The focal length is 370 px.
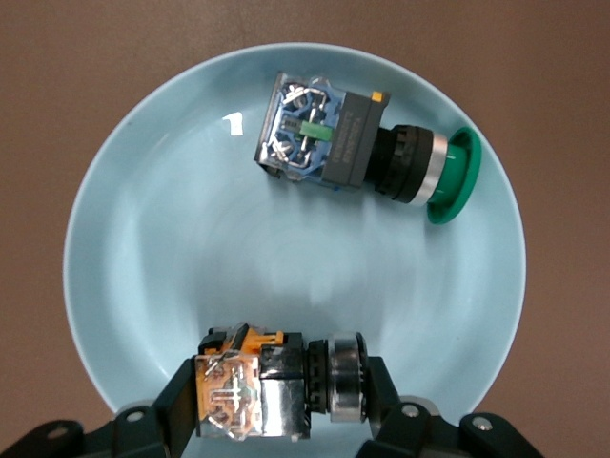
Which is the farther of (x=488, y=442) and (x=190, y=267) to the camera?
(x=190, y=267)

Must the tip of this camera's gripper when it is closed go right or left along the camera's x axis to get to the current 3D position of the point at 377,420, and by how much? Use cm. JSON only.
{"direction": "right", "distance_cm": 3.4}

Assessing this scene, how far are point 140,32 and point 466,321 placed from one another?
0.189 meters

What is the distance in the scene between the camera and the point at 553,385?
181 millimetres

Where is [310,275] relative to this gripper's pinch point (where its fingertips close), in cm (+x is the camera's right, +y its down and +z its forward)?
(1.1, -4.3, 0.2)

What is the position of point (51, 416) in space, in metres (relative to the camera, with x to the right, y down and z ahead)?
(-0.119, 0.085, 0.170)

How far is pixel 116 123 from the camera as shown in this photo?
0.509ft

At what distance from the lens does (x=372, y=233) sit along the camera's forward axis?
165 mm

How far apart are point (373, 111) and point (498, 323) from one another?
0.106 meters

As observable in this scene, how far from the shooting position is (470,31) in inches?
6.24

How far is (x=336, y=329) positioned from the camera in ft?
0.557

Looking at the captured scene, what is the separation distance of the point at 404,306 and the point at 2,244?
7.06 inches

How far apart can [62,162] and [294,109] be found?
0.103 metres

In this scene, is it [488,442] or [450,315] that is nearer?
[488,442]

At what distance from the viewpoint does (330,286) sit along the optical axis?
167 millimetres

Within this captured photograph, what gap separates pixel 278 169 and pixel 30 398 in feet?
0.506

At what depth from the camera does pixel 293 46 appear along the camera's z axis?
13.5cm

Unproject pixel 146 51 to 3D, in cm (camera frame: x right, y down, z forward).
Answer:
(-6.7, -7.6, 15.2)

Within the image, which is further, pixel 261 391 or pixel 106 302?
pixel 106 302

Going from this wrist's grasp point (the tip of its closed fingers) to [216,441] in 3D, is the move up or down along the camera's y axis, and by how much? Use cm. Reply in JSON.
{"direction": "down", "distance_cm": 3.2}

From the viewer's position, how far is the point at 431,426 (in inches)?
4.19

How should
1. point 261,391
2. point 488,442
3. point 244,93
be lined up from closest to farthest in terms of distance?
point 488,442
point 261,391
point 244,93

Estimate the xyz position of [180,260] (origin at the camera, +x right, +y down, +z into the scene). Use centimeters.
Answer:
(-5.6, 1.2, 16.2)

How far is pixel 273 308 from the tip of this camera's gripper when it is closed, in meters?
0.029

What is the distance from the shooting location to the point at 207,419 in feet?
0.430

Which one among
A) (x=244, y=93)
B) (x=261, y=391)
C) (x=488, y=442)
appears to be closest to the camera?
(x=488, y=442)
